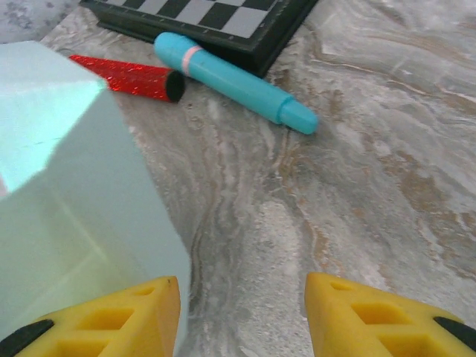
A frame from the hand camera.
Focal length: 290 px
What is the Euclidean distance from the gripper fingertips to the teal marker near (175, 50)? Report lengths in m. 0.324 m, roughly.
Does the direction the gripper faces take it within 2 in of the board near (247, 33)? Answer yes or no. No.
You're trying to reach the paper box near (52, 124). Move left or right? Easy: left.
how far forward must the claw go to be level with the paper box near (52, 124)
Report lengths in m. 0.022 m ahead.
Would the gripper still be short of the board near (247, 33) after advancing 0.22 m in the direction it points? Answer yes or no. Yes.
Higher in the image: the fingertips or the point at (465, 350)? The fingertips are higher in the image.
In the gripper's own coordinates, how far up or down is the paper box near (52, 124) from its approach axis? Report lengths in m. It's 0.048 m up in the gripper's frame.
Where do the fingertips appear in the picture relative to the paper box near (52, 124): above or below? The fingertips appear below the paper box near (52, 124) in the picture.
